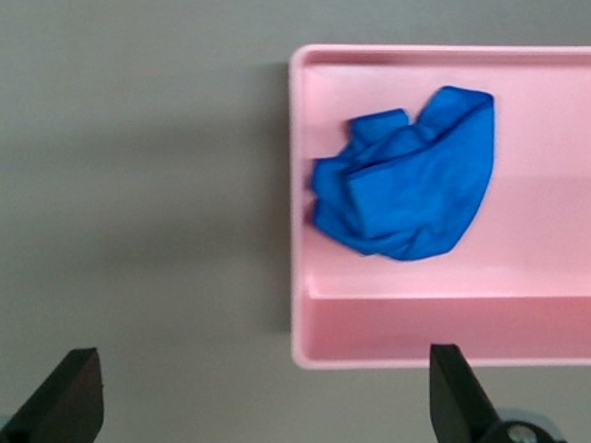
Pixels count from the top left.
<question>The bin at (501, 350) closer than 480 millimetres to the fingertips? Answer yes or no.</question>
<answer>yes</answer>
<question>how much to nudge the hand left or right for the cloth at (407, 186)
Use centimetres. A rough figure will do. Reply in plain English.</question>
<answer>The lateral move that lines the hand up with the cloth at (407, 186) is 10 centimetres to the right.</answer>
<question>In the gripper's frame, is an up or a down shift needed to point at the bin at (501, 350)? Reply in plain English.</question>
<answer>For pointing at the bin at (501, 350), the required vertical shift in the end effector's frame is down.</answer>
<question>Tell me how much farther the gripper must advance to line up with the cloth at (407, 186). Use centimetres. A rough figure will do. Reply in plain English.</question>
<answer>Looking down the gripper's axis, the fingertips are behind the cloth at (407, 186) by 30 centimetres.</answer>
